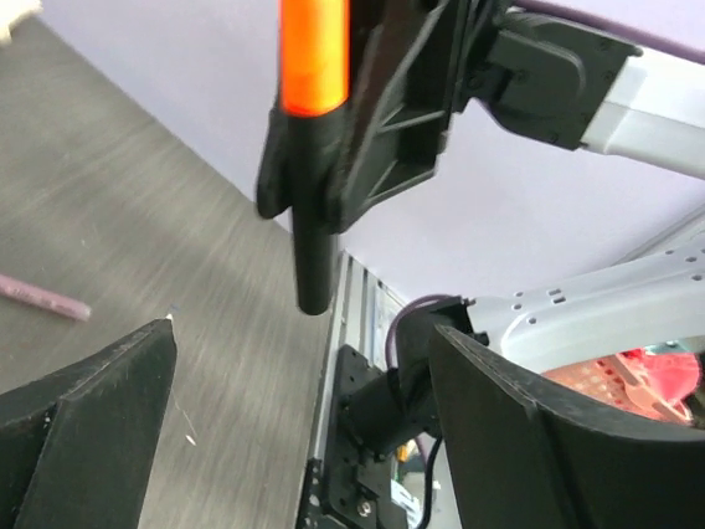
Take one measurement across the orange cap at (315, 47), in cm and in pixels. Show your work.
Real size ≈ 1.7 cm
Edge pixels: (281, 47), (348, 47)
Size in the image = 348 − 281 = 67 px
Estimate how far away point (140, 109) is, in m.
0.570
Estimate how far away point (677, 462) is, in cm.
5.1
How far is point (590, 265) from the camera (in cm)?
67.8
